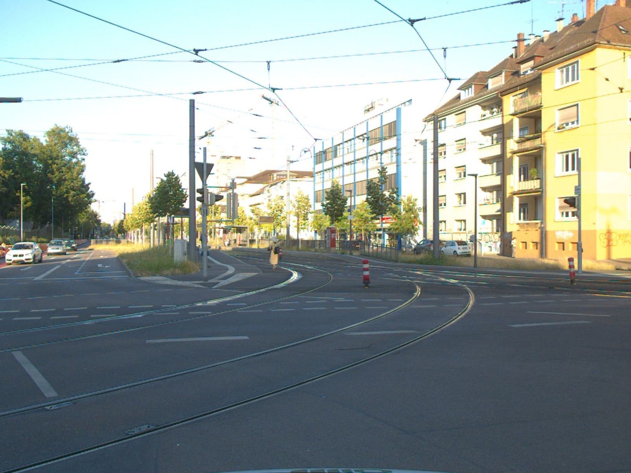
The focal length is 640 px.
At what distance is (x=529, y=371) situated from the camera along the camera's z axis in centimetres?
724

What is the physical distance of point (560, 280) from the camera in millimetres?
20925

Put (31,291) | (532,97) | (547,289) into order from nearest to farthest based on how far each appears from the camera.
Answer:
(547,289) → (31,291) → (532,97)

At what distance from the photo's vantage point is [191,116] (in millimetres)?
33167

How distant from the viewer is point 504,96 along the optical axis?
61.2m

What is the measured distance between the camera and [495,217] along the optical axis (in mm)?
64673

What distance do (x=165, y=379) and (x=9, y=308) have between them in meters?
9.48

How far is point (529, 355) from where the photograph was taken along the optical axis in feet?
26.6

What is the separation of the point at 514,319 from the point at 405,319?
2.00m

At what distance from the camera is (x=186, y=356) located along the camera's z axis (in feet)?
27.1

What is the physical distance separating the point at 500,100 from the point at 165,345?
60257 mm

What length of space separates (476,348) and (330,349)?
199cm

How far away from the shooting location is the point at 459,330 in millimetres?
10470

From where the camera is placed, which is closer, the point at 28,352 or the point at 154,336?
the point at 28,352

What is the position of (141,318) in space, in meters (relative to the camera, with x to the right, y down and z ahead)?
(-3.34, 1.50, 12.19)

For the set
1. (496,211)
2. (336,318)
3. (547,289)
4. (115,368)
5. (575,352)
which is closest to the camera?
(115,368)

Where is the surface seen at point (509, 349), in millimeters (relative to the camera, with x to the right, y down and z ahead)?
(2631, 1464, 8669)

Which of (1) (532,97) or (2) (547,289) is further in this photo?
(1) (532,97)

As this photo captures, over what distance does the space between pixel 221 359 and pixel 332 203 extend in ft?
154

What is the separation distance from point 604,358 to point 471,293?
9037 millimetres

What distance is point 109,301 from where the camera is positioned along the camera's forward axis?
15.7m

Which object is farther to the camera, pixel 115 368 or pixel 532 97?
pixel 532 97

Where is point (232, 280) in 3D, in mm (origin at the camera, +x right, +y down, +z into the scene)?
(-2918, 1453, 22241)
